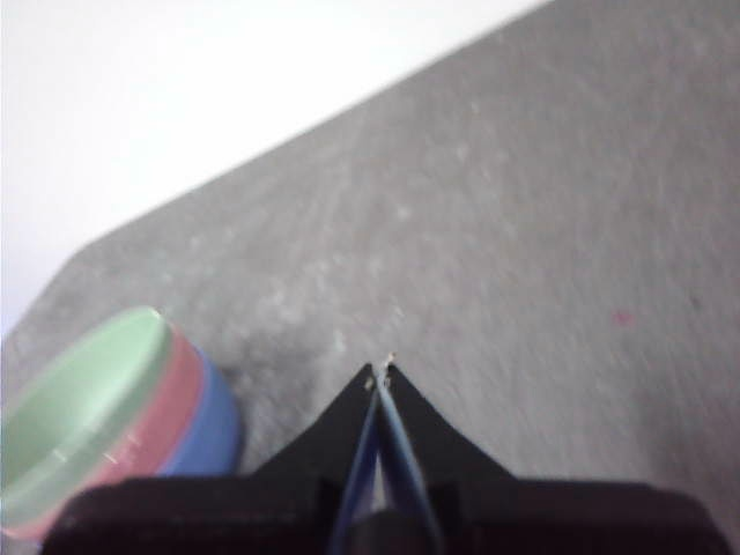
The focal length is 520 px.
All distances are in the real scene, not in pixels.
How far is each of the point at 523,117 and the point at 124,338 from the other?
1.298 feet

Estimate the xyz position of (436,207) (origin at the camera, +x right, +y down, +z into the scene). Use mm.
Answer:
(51, -62, 468)

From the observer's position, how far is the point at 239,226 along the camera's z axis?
68.3cm

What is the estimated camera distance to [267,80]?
0.78m

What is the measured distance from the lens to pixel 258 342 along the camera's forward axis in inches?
18.47

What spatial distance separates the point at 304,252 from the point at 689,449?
0.39 metres

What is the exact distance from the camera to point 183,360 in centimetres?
33.5

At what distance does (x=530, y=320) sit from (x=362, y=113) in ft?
1.62

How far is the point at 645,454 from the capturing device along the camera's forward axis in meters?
0.24

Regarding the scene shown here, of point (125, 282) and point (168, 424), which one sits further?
point (125, 282)

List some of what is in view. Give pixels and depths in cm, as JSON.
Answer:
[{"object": "green bowl", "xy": [81, 399], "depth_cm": 39.8}, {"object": "red bowl", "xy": [146, 434], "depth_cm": 29.3}]

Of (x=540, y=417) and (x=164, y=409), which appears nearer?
(x=540, y=417)

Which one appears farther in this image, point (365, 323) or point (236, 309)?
point (236, 309)

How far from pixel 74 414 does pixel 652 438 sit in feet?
1.27

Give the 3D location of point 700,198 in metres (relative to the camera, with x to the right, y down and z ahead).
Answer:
(0.197, -0.048, 0.322)

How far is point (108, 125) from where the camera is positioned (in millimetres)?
852

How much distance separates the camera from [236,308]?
1.753 feet

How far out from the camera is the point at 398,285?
0.42m
